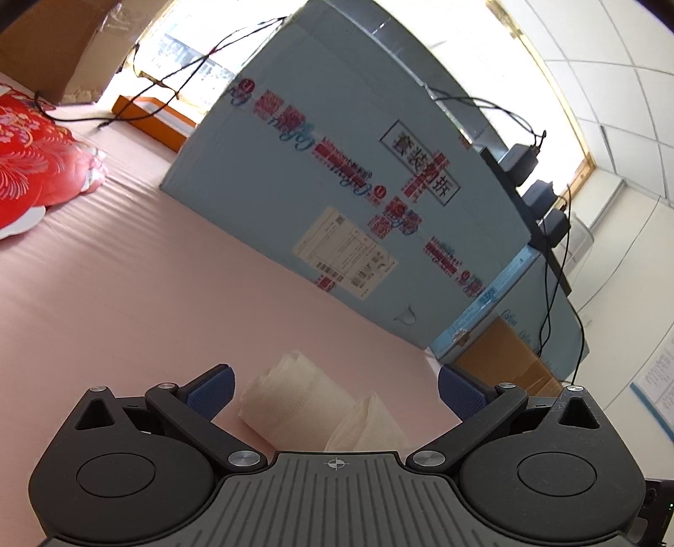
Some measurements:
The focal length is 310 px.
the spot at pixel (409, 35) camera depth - 260 centimeters
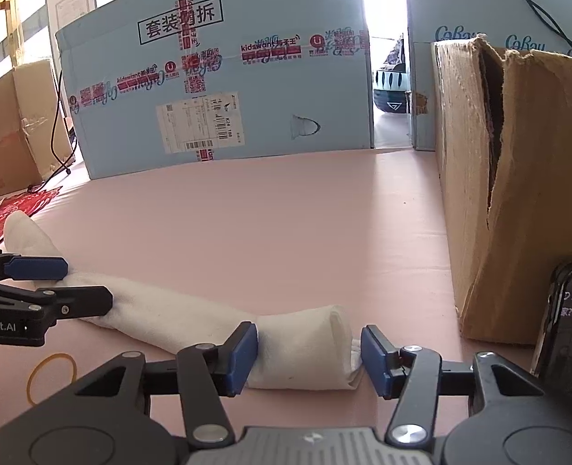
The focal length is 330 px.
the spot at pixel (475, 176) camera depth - 12 centimeters
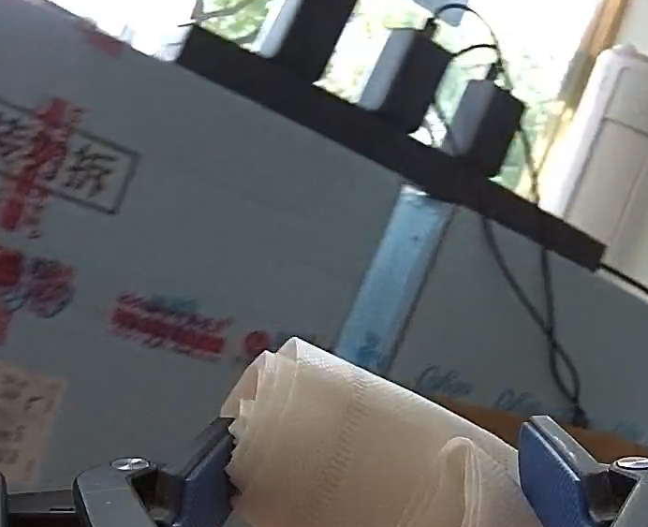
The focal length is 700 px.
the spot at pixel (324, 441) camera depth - 15 centimeters
